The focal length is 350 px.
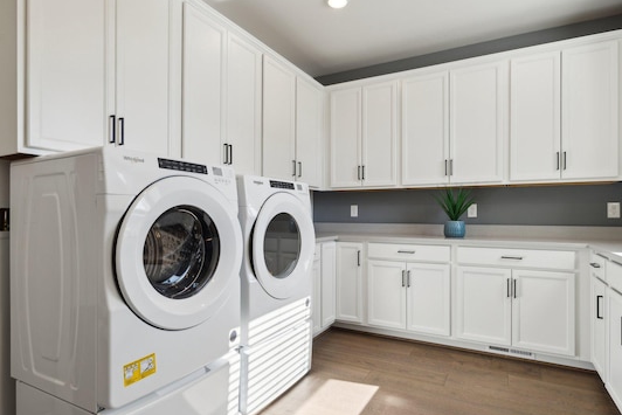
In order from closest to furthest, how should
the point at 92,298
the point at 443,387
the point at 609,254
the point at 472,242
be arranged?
the point at 92,298, the point at 609,254, the point at 443,387, the point at 472,242

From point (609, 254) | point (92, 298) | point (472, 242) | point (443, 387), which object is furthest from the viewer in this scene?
point (472, 242)

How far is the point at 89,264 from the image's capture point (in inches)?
50.1

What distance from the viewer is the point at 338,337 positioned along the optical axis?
305 cm

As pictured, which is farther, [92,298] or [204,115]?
[204,115]

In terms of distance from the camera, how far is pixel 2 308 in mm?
1597

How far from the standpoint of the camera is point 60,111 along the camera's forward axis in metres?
1.49

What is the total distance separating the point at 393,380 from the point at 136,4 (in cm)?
257

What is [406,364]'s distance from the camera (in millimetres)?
2472

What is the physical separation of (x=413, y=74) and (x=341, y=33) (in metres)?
0.69

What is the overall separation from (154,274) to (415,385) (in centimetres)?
168

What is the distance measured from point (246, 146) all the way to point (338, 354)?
5.51 ft

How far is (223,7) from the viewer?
8.41ft

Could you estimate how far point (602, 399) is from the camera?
6.35 ft

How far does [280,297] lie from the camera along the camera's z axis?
207cm

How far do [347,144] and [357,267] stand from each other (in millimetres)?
1140

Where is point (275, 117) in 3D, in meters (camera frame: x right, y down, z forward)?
(-0.27, -0.71, 2.76)

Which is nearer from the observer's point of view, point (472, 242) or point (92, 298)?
point (92, 298)

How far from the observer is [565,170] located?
7.93 feet

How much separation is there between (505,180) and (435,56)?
1.35 metres

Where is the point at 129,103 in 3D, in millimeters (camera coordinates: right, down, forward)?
(-876, -506, 1755)

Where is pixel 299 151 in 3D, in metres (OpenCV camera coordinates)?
(-0.09, -0.49, 3.06)

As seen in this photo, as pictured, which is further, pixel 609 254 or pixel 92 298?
pixel 609 254
